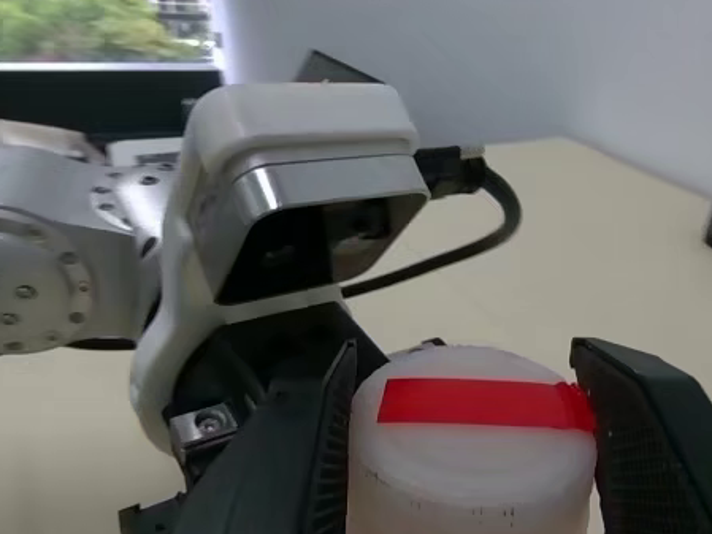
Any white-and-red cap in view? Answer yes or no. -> Yes.
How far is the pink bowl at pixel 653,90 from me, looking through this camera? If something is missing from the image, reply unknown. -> unknown
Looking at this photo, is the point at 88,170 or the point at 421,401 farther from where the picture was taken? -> The point at 88,170.
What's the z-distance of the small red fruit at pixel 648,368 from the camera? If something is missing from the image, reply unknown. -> unknown
